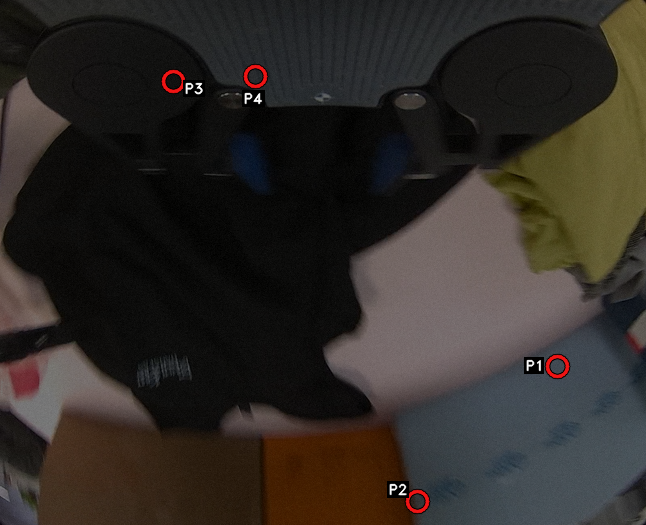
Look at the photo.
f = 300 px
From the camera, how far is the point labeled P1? about 11.4 inches
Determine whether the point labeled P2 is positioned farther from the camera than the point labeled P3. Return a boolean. true
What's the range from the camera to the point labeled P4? about 2.1 inches
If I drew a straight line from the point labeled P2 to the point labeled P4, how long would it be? about 15.6 inches
